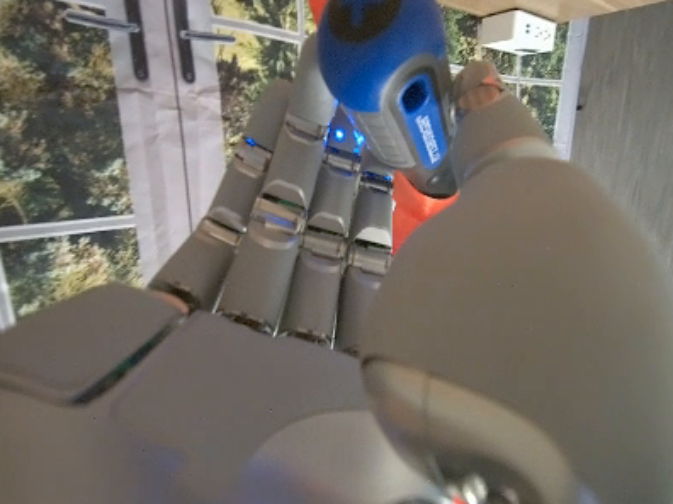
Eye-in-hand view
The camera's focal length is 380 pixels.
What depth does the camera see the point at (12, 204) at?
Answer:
Around 37.0 centimetres.
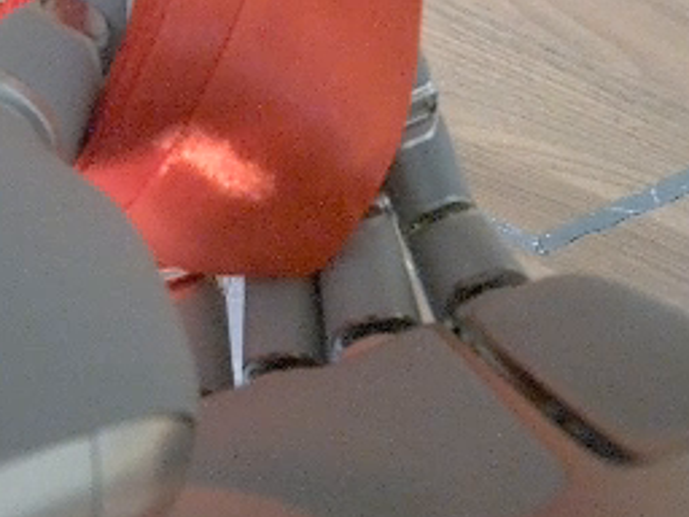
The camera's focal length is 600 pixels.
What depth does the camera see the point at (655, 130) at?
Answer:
Around 34.0 centimetres.
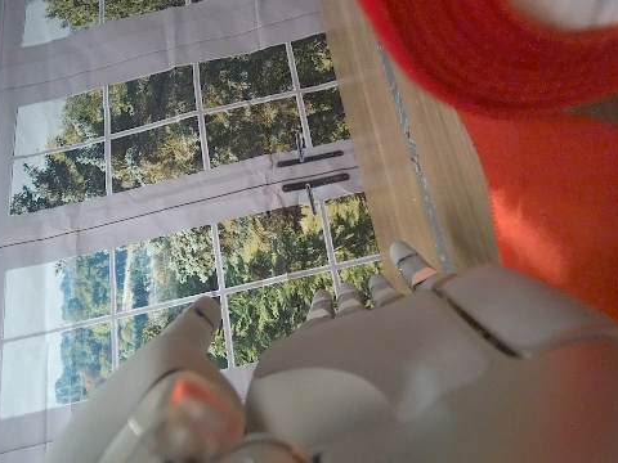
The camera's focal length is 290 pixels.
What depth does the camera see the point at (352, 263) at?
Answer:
Around 50.0 centimetres.
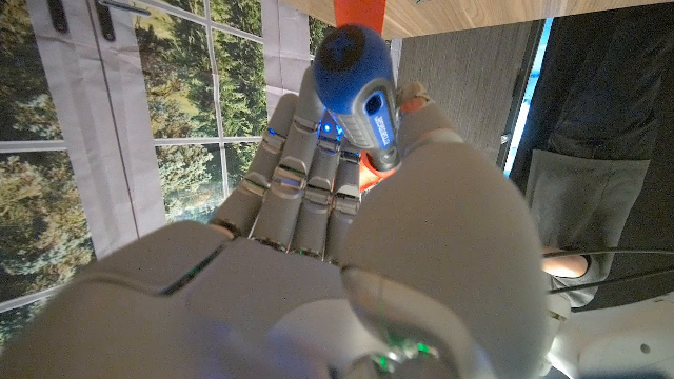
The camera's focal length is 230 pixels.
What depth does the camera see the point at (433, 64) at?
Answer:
Around 175.5 centimetres.
